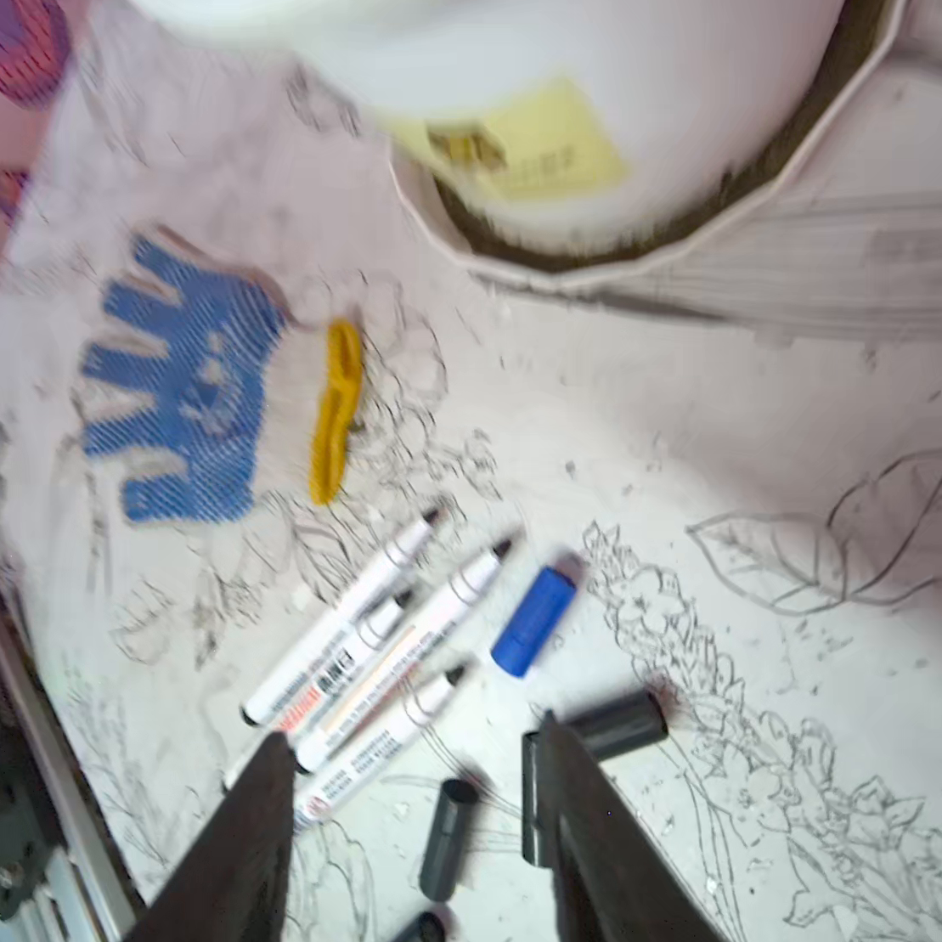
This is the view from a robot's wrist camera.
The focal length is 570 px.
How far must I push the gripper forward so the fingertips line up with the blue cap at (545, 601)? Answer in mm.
About 83mm

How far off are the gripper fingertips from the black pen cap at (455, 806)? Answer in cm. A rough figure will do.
About 12cm

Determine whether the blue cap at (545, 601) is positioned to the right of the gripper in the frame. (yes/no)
Yes

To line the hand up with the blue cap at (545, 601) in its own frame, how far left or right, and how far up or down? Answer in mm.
Right by 45mm / down by 41mm

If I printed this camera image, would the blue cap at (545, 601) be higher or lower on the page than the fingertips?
Higher

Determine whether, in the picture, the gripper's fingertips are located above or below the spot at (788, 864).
Above

